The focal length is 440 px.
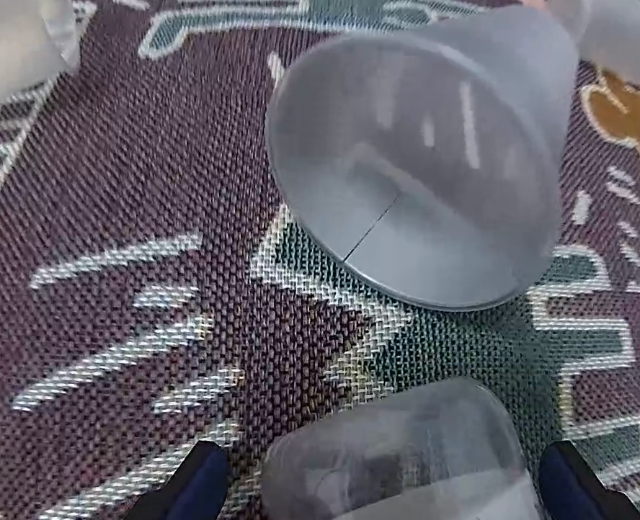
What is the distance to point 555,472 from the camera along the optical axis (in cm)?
9.1

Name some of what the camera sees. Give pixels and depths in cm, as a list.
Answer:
- patterned purple cloth (89, 184): 15.4 cm

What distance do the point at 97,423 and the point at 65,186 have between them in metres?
0.091

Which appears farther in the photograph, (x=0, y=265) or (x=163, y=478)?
(x=0, y=265)

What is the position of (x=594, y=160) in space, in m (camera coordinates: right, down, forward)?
(0.144, -0.059, 0.202)

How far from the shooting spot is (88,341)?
0.423 feet

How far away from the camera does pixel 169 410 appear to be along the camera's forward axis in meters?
0.123

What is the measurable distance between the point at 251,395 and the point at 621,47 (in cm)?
30.9

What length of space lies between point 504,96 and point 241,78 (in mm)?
137

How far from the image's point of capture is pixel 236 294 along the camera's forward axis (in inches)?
5.62

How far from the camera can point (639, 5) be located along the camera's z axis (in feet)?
0.690

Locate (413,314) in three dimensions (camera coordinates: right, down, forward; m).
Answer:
(0.032, 0.018, 0.147)

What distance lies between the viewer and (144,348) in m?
0.131

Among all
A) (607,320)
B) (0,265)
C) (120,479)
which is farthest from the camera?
(607,320)

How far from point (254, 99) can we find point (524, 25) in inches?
4.45

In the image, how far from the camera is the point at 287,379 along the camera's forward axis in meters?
0.132

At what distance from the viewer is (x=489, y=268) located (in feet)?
0.389

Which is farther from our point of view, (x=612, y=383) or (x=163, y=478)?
(x=612, y=383)
